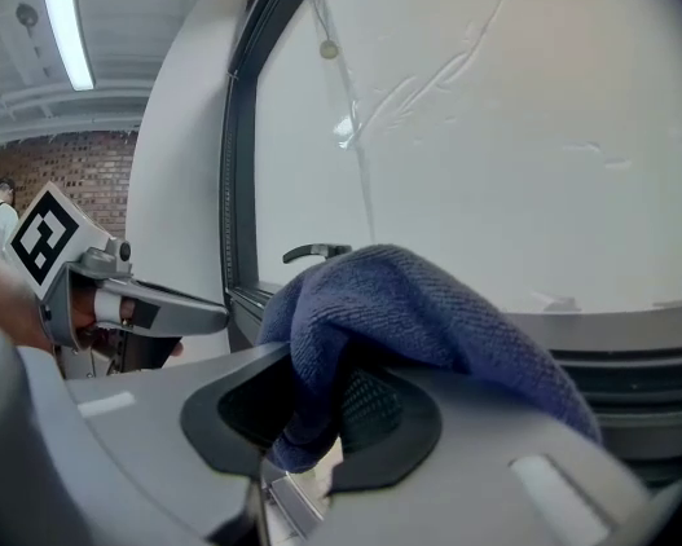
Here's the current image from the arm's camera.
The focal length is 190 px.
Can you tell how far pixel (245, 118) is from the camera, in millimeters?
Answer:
Estimated at 457mm.
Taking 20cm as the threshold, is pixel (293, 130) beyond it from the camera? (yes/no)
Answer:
yes
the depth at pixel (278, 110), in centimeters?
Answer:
I'd say 34.5cm.
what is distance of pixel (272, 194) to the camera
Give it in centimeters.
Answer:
39.7cm.
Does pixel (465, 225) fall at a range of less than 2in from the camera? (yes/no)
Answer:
no
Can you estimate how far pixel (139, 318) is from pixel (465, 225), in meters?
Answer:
Straight line: 0.250m.
